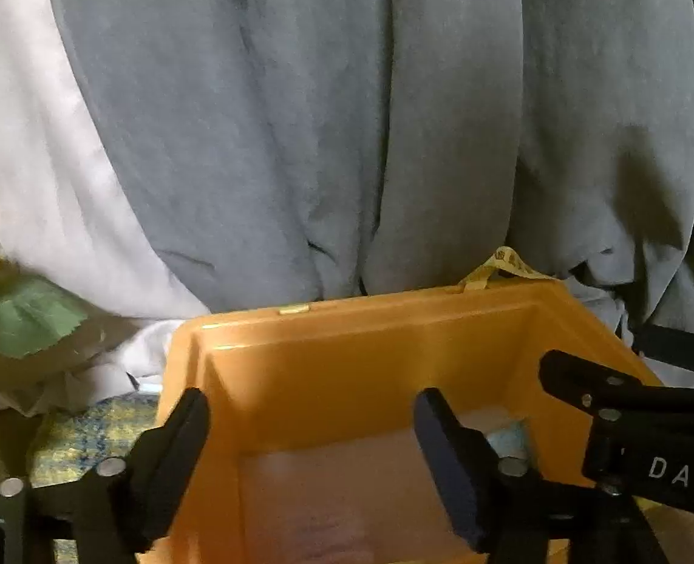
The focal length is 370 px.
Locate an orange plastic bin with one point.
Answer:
(438, 310)

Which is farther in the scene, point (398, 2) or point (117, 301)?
point (117, 301)

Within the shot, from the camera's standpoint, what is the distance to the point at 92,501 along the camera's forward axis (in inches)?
2.16

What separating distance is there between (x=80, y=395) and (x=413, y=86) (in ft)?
1.318

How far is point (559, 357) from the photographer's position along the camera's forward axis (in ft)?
0.428

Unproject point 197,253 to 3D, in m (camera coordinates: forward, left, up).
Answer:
(0.276, 0.116, 0.023)

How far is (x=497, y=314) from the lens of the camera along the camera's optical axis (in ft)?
0.889

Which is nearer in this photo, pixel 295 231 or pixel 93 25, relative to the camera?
pixel 93 25

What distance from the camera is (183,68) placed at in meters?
0.172

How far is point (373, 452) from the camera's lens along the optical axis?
28.9 cm

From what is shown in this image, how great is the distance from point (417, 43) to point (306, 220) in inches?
5.85

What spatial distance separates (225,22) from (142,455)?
8.26 inches

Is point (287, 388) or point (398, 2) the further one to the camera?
point (287, 388)

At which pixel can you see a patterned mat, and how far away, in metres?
[73,444], 0.238 metres

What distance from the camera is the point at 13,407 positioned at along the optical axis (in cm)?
28.9

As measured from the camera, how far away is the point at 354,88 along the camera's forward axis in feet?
0.753

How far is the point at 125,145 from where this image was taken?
215 millimetres

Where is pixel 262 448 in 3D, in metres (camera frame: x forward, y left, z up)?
(0.281, 0.068, -0.138)

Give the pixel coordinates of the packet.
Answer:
(510, 438)

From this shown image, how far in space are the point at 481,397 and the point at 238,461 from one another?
0.722 feet
